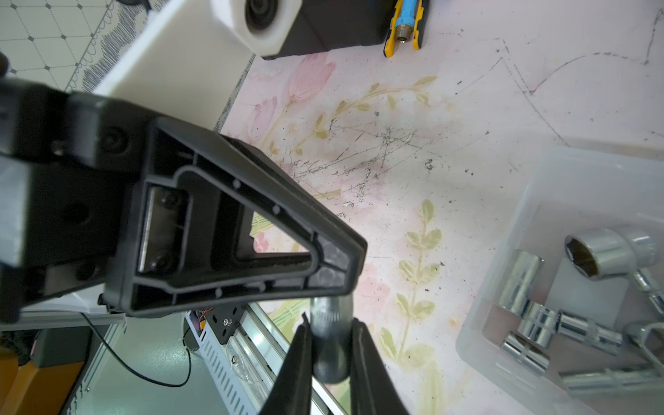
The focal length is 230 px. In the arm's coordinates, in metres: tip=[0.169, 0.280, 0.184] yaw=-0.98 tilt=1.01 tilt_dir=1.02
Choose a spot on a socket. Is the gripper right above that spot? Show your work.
Socket: at (330, 341)
Going straight down, the gripper lands at: (329, 335)
Error right in the image ≈ 0.007 m
Error up in the image ≈ 0.000 m
Image right, in the arm's axes = (cos(yaw), sin(yaw)) = (cos(-0.98), sin(-0.98)) = (0.557, -0.830)
Image up, in the arm's axes = (-sin(yaw), cos(yaw)) = (0.830, 0.557)
Move = error right · image right + error up · image up = 0.007 · (0.557, -0.830) + 0.000 · (0.830, 0.557) = (0.004, -0.006) m
Goal = tip + move = (0.169, 0.280) + (0.004, -0.006) = (0.173, 0.274) m
Length of the move = √(0.004² + (-0.006)²) = 0.007 m
Lined up (within 0.02 m)? 0.007 < 0.02, so yes
